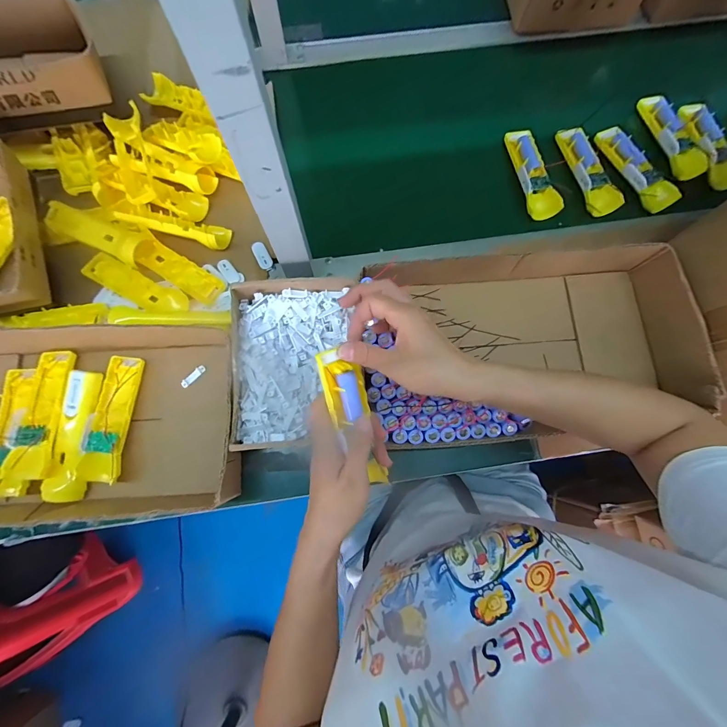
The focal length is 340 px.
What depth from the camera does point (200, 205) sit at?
1.757 ft

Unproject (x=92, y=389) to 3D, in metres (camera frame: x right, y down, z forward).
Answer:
(-0.354, 0.034, 0.438)

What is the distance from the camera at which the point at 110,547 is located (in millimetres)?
1092

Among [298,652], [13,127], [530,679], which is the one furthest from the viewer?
[13,127]

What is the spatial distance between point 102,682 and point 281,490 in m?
1.20

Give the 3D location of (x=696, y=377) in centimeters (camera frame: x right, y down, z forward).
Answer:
(40.6, 1.7, 41.0)

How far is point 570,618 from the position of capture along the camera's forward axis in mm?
224

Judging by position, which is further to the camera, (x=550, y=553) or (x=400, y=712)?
(x=550, y=553)

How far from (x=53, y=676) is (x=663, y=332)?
1722 mm

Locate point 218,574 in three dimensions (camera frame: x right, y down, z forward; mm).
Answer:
(-426, 617, 984)

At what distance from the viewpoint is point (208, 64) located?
0.22 meters

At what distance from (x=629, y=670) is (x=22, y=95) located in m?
0.86

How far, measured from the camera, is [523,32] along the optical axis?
614mm

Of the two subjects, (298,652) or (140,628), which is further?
(140,628)

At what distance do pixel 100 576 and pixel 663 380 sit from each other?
141.0cm

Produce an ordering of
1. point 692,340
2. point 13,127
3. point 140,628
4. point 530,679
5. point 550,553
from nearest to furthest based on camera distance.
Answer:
point 530,679, point 550,553, point 692,340, point 13,127, point 140,628

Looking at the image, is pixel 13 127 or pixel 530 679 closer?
pixel 530 679

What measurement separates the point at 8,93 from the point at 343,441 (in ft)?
2.12

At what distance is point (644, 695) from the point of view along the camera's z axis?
0.18 m

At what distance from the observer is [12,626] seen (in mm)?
755

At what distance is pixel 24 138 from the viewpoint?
531 mm

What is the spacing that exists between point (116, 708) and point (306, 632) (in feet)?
4.25

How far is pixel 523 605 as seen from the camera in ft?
0.81
